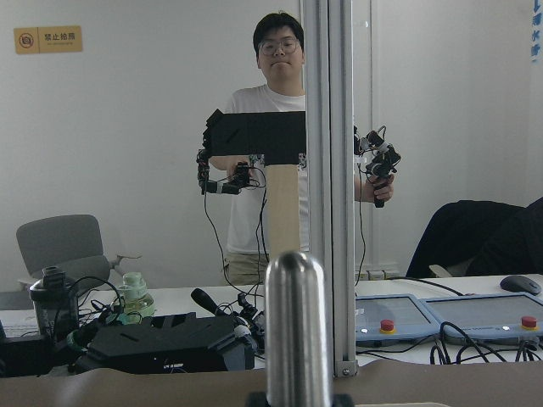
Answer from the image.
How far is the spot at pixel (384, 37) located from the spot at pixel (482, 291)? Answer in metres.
1.69
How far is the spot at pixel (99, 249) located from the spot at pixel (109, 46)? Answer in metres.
1.18
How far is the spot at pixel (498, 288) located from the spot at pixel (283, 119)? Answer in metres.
0.80
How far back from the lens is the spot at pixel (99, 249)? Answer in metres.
2.22
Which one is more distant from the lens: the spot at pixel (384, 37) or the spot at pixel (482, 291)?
spot at pixel (384, 37)
